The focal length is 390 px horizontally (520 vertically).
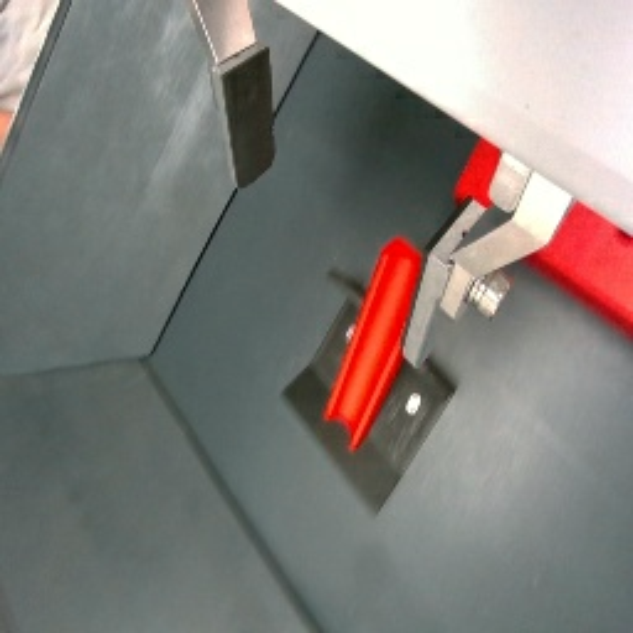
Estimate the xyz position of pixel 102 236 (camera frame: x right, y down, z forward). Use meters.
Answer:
(-0.233, -0.068, 0.433)

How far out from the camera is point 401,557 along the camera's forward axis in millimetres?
353

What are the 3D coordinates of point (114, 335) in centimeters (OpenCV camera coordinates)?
(-23.8, 1.7, 46.9)

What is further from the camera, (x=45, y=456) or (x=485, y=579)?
(x=45, y=456)

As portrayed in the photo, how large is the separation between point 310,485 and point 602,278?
0.282m

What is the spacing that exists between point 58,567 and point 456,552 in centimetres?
37.7

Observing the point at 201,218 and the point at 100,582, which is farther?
the point at 201,218

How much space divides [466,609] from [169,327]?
38.8 cm

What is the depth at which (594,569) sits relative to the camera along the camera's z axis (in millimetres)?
296

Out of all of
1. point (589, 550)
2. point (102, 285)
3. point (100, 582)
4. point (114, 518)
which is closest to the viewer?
point (589, 550)

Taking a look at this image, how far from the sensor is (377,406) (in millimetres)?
330

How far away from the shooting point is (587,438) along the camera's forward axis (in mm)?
302

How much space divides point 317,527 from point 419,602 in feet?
0.346

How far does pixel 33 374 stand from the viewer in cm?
46.2

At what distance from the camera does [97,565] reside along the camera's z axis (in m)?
0.378

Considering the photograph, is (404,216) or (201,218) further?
(201,218)

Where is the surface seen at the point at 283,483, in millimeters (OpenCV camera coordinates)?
(-28, 132, 406)

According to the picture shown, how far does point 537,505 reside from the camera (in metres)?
0.313

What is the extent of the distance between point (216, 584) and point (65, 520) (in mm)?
164

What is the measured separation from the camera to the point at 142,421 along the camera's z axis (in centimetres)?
45.3

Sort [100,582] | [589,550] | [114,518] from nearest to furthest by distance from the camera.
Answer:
[589,550], [100,582], [114,518]

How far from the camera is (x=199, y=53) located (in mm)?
397

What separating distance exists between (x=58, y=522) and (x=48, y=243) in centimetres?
22.6
